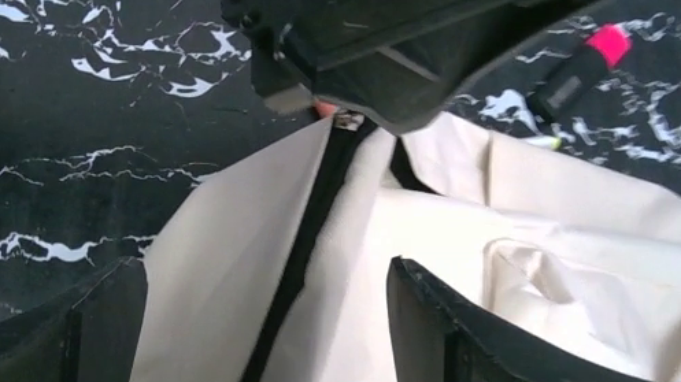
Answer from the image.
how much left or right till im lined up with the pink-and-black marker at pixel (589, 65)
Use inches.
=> 8.9 to the right
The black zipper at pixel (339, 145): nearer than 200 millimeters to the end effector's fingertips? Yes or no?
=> yes
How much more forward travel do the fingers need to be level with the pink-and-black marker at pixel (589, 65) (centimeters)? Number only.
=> 26.6
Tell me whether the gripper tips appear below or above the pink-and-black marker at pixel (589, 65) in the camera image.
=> below
